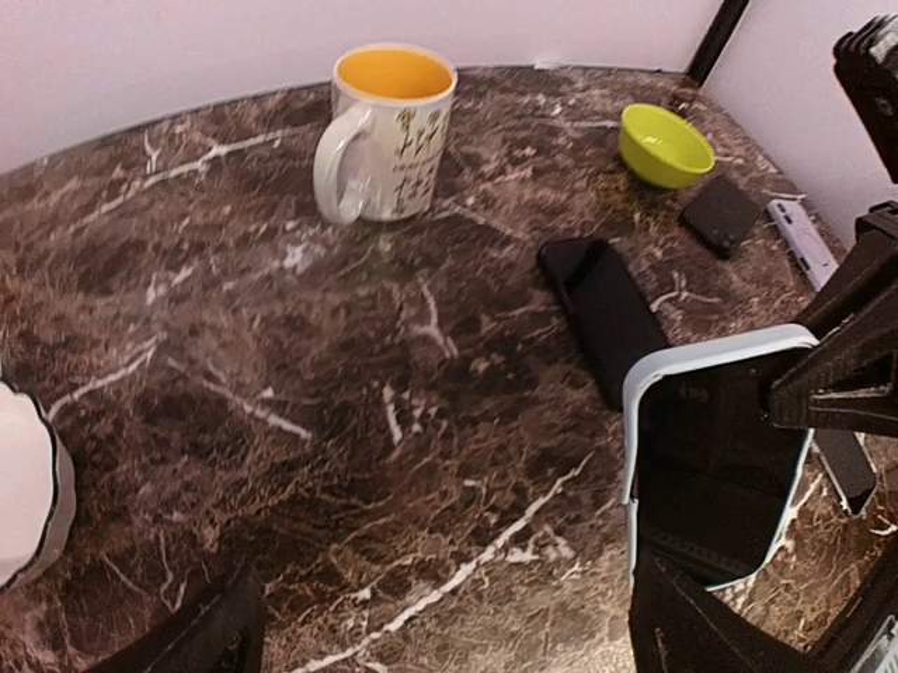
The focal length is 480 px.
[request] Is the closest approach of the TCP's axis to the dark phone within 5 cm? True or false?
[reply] False
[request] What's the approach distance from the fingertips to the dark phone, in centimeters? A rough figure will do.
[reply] 6
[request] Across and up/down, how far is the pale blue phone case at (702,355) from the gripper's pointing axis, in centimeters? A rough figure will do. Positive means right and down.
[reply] [8, -3]
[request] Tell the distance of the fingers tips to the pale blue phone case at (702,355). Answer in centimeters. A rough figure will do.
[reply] 10
